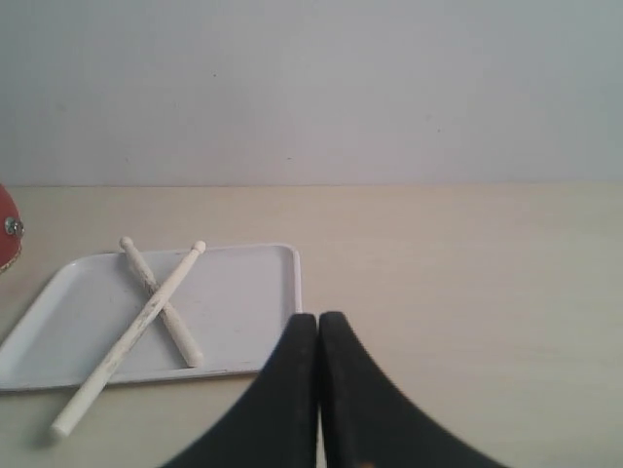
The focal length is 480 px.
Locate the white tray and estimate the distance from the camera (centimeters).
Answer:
[248,303], 46.5 centimeters

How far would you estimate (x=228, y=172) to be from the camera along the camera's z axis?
712mm

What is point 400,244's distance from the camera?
55.2 centimetres

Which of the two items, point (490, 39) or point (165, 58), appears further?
point (165, 58)

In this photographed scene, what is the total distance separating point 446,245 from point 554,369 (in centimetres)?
19.2

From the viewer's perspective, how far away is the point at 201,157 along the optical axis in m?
0.705

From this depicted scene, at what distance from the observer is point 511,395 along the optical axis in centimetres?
35.6

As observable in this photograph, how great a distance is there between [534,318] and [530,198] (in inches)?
10.02

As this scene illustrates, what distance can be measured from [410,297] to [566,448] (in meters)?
0.178

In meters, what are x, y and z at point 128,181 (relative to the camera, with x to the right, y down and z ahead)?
(-0.280, -0.050, 0.741)

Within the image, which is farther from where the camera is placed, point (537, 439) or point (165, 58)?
point (165, 58)

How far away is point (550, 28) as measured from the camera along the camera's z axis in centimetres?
56.1

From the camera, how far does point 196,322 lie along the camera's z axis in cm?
44.4

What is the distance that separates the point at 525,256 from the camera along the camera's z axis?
514 millimetres

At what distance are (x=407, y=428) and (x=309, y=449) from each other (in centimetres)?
1.4

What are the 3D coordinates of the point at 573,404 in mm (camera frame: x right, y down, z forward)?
(189, 135, 346)

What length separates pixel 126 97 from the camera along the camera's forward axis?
672mm

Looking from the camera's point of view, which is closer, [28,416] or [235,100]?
[28,416]
